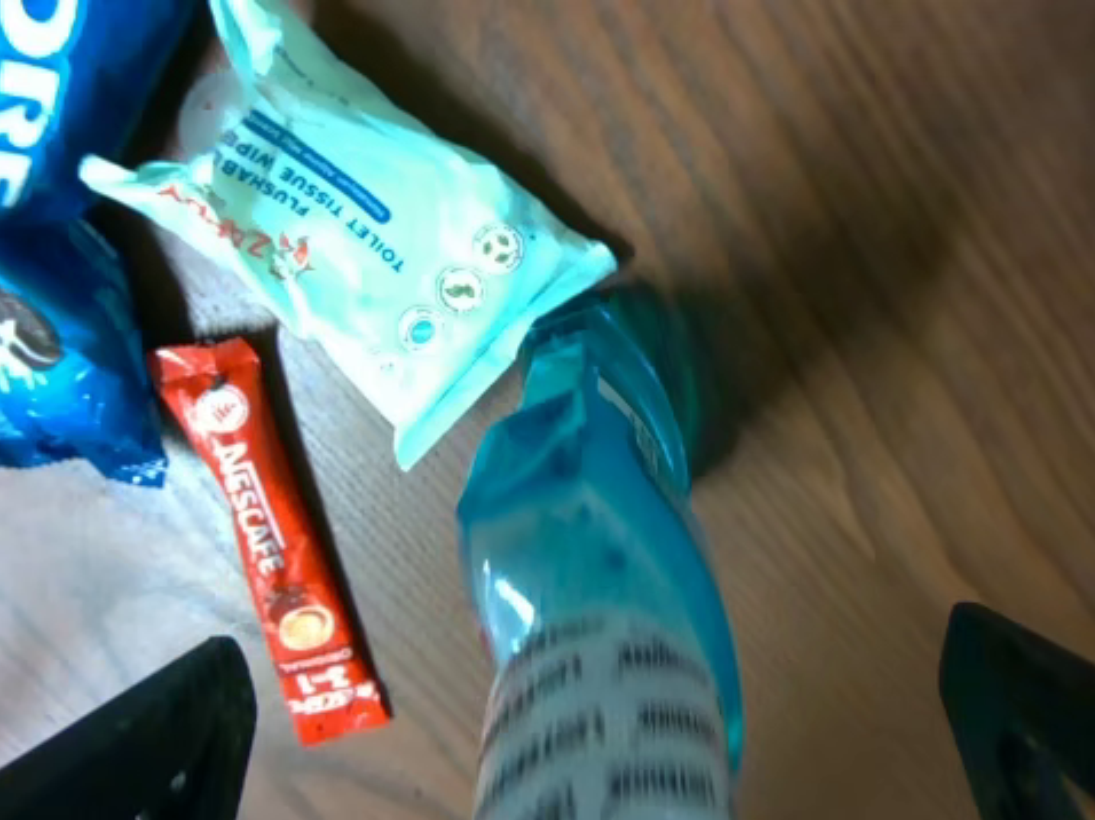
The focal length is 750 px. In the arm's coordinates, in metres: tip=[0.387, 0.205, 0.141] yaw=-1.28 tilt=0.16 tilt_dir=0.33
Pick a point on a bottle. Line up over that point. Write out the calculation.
Bottle: pixel (615, 718)
Where the gripper would land: (573, 682)
Gap right in the image ≈ 0.005 m
Gap up in the image ≈ 0.004 m
Image right, in the arm's axes = (cos(yaw), sin(yaw)) = (cos(-1.28), sin(-1.28)) = (0.287, -0.958)
Image up, in the arm's axes = (-sin(yaw), cos(yaw)) = (0.958, 0.287)
Move = gap right × image right + gap up × image up = 0.005 × (0.287, -0.958) + 0.004 × (0.958, 0.287) = (0.005, -0.004) m
Goal = tip + move = (0.387, 0.205) + (0.005, -0.004) = (0.392, 0.201) m
Distance to move = √(0.005² + (-0.004)²) = 0.006 m
Lined up before the move (within 0.02 m)? 0.006 < 0.02, so yes
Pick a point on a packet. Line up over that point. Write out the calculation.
Packet: pixel (402, 253)
Where the gripper would land: (573, 682)
Gap right in the image ≈ -0.049 m
Gap up in the image ≈ 0.046 m
Image right, in the arm's axes = (cos(yaw), sin(yaw)) = (cos(-1.28), sin(-1.28)) = (0.287, -0.958)
Image up, in the arm's axes = (-sin(yaw), cos(yaw)) = (0.958, 0.287)
Move = gap right × image right + gap up × image up = -0.049 × (0.287, -0.958) + 0.046 × (0.958, 0.287) = (0.030, 0.060) m
Goal = tip + move = (0.387, 0.205) + (0.030, 0.060) = (0.417, 0.265) m
Distance to move = √(0.030² + 0.060²) = 0.067 m
Lined up before the move (within 0.02 m)? 0.067 ≥ 0.02, so no
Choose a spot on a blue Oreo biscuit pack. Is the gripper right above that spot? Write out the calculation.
Blue Oreo biscuit pack: pixel (56, 60)
Where the gripper would land: (573, 682)
Gap right in the image ≈ -0.132 m
Gap up in the image ≈ 0.094 m
Image right, in the arm's axes = (cos(yaw), sin(yaw)) = (cos(-1.28), sin(-1.28)) = (0.287, -0.958)
Image up, in the arm's axes = (-sin(yaw), cos(yaw)) = (0.958, 0.287)
Move = gap right × image right + gap up × image up = -0.132 × (0.287, -0.958) + 0.094 × (0.958, 0.287) = (0.052, 0.153) m
Goal = tip + move = (0.387, 0.205) + (0.052, 0.153) = (0.439, 0.358) m
Distance to move = √(0.052² + 0.153²) = 0.162 m
Lined up (within 0.02 m)? 0.162 ≥ 0.02, so no
